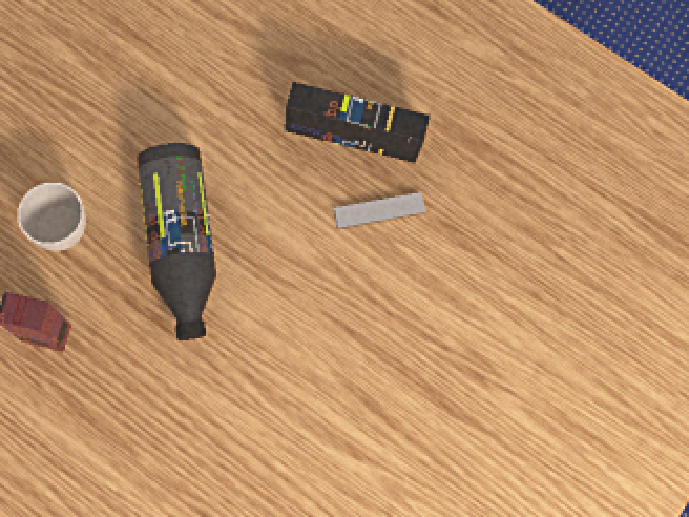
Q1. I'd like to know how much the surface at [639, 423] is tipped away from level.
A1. 0 degrees

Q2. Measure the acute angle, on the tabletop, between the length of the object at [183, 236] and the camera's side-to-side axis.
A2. 81 degrees

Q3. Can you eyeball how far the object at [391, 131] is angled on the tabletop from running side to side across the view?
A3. 13 degrees

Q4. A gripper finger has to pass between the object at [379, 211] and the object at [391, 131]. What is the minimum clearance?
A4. 0.036m

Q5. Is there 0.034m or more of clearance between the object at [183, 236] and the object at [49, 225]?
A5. yes

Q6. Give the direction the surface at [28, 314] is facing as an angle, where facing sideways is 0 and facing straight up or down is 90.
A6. 89 degrees

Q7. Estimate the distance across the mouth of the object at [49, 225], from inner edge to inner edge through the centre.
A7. 0.062m

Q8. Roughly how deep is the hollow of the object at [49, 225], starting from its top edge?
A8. 0.050m

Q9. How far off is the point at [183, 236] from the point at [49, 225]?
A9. 0.160m

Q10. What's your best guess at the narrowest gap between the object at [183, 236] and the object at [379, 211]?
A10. 0.135m

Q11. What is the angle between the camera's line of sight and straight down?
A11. 15 degrees

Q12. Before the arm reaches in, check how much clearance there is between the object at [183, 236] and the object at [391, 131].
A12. 0.097m

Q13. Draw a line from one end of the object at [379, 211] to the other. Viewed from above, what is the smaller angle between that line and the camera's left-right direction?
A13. 12 degrees

